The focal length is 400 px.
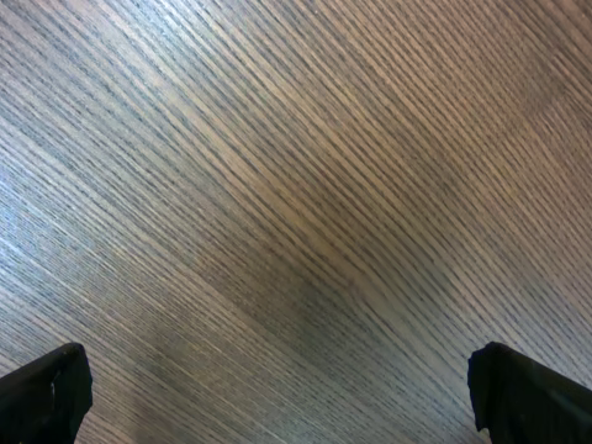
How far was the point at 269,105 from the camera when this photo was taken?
128mm

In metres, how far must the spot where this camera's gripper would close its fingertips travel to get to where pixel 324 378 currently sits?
0.06

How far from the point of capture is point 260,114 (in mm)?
128

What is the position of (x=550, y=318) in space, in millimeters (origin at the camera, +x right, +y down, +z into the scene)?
(96, 36, 151)

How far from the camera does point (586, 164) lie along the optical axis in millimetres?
140

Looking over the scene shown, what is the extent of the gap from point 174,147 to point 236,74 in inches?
1.19

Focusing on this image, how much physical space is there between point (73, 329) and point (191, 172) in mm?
70

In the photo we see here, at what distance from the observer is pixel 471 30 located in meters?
0.13

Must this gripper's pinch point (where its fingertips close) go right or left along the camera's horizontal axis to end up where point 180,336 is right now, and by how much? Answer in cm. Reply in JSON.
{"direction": "left", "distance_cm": 3.8}

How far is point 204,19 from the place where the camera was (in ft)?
0.40

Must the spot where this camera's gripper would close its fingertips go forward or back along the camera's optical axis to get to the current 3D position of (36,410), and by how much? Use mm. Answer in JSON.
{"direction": "back", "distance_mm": 21}

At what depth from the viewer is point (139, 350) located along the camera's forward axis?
5.54 inches

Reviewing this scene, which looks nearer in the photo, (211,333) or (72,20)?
(72,20)

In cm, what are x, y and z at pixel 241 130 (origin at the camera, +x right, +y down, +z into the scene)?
(-1.8, -2.9, 12.8)

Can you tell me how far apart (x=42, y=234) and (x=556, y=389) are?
14.5 centimetres

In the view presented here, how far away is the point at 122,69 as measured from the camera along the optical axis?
0.12 metres

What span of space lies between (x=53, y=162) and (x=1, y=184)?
0.061 feet

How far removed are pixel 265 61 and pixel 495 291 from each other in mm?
114

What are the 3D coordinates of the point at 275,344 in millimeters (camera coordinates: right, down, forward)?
(-7, 44, 144)

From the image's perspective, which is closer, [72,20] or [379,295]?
[72,20]

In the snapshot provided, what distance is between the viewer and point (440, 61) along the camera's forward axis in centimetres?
12.9

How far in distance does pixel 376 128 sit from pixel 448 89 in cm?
2.6

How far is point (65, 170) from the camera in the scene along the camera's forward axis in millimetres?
126

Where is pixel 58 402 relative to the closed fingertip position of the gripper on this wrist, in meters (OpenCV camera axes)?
(-0.047, 0.003, -0.014)
